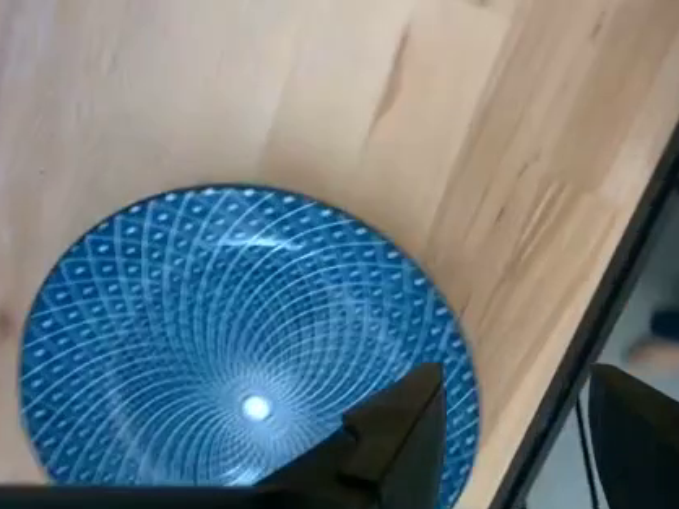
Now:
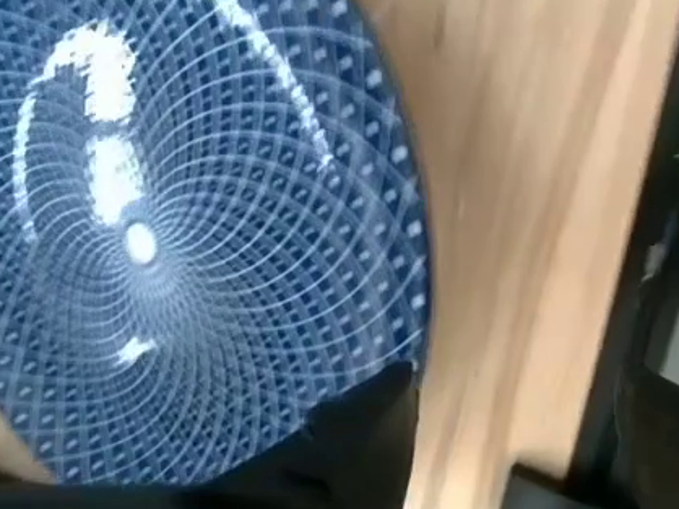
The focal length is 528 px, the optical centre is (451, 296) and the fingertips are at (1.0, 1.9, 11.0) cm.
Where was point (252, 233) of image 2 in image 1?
[348, 387]
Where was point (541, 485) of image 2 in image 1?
out of view
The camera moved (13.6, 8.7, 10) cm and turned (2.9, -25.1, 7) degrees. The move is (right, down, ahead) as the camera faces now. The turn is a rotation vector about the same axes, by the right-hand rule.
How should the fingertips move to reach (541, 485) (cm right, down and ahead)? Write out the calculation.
Match in image 1: out of view, so can't triangulate
Depth ≈ 18.8 cm
Right of the camera = (x − centre x) × depth ÷ focal length = (541 − 451) × 18.8 ÷ 528 = 3.2 cm
Down from the camera = (y − centre y) × depth ÷ focal length = (485 − 296) × 18.8 ÷ 528 = 6.7 cm
Offset = (right, down, depth) − fingertips = (3.2, 6.7, 18.8) − (1.0, 1.9, 11.0) = (2.2, 4.8, 7.8) cm
Between the fingers? no
